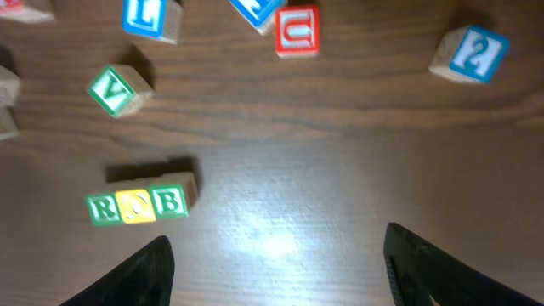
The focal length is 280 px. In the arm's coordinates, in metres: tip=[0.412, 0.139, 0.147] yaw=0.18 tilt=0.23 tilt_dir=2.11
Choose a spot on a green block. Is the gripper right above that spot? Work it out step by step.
Green block: pixel (103, 207)
Going straight down, the gripper lands at: (284, 154)
Gap right in the image ≈ -0.157 m
Gap up in the image ≈ -0.046 m
Image right, in the arm's axes = (cos(yaw), sin(yaw)) = (cos(0.18), sin(0.18)) = (0.984, 0.179)
Image up, in the arm's axes = (-sin(yaw), cos(yaw)) = (-0.179, 0.984)
Move = gap right × image right + gap up × image up = -0.157 × (0.984, 0.179) + (-0.046) × (-0.179, 0.984) = (-0.146, -0.073) m
Goal = tip + move = (0.412, 0.139) + (-0.146, -0.073) = (0.266, 0.066) m
Length of the move = √((-0.146)² + (-0.073)²) = 0.163 m
Lined up (within 0.02 m)? 0.163 ≥ 0.02, so no
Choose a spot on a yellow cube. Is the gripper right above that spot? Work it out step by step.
Yellow cube: pixel (134, 203)
Going straight down, the gripper lands at: (284, 154)
Gap right in the image ≈ -0.127 m
Gap up in the image ≈ -0.040 m
Image right, in the arm's axes = (cos(yaw), sin(yaw)) = (cos(0.18), sin(0.18)) = (0.984, 0.179)
Image up, in the arm's axes = (-sin(yaw), cos(yaw)) = (-0.179, 0.984)
Move = gap right × image right + gap up × image up = -0.127 × (0.984, 0.179) + (-0.040) × (-0.179, 0.984) = (-0.118, -0.062) m
Goal = tip + move = (0.412, 0.139) + (-0.118, -0.062) = (0.294, 0.077) m
Length of the move = √((-0.118)² + (-0.062)²) = 0.133 m
Lined up (within 0.02 m)? 0.133 ≥ 0.02, so no
